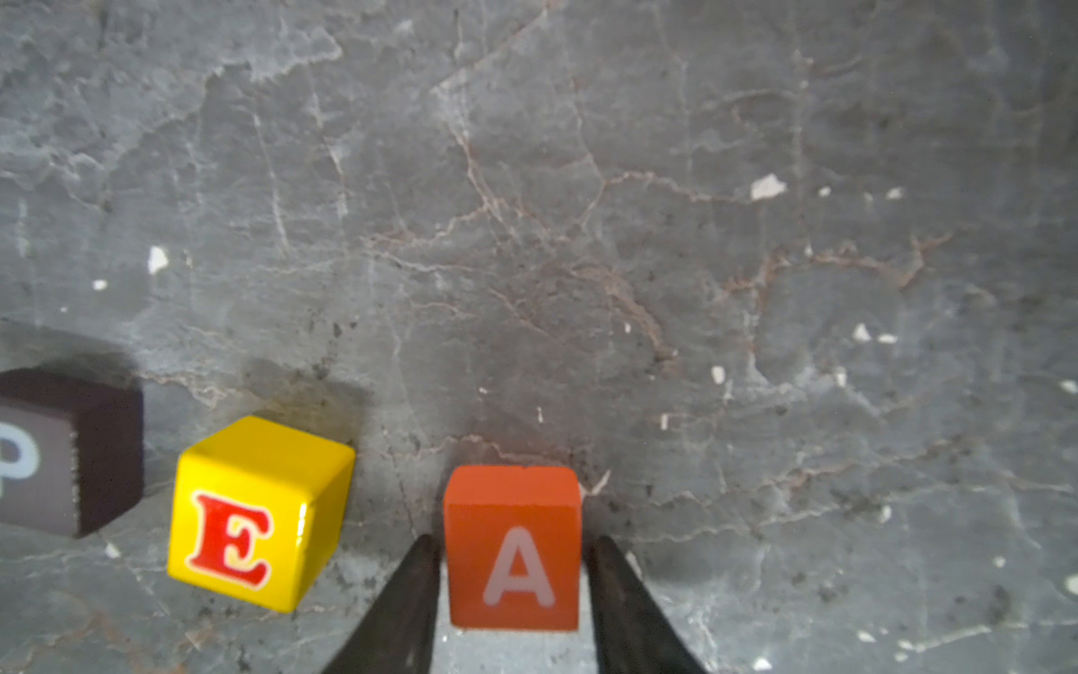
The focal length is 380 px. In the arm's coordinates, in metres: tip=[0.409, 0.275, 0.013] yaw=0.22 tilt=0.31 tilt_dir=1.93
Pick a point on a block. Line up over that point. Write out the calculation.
Block: pixel (514, 590)
Spot straight below the gripper: (521, 552)
Offset right in the image: about -0.002 m
Offset up in the image: about 0.002 m
Image right, in the arm's axes = (cos(yaw), sin(yaw)) = (cos(0.22), sin(0.22)) = (0.976, 0.218)
Image up, in the arm's axes = (-sin(yaw), cos(yaw)) = (-0.218, 0.976)
Move = offset right * image right + offset up * image up = -0.002 * (0.976, 0.218) + 0.002 * (-0.218, 0.976) = (-0.002, 0.002) m
Goal = tip + move = (0.409, 0.275) + (-0.002, 0.002) = (0.407, 0.277) m
Distance to move = sqrt((-0.002)^2 + 0.002^2) = 0.003 m
Lined up before moving (within 0.02 m)? 0.003 < 0.02, so yes
